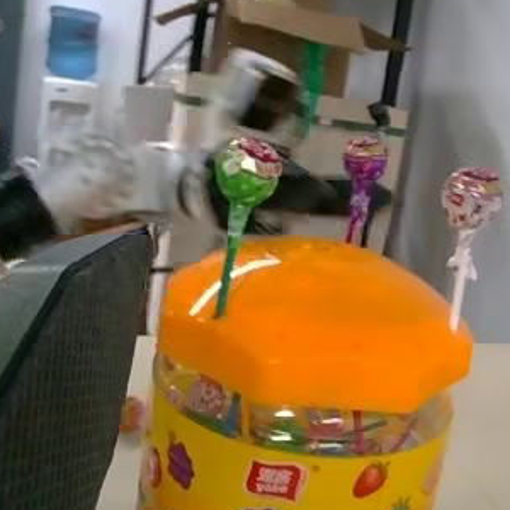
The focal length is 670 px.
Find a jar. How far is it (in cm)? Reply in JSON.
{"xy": [301, 410], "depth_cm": 27.8}
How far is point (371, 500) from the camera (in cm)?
29.1
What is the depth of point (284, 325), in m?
0.29
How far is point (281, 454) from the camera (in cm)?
28.1
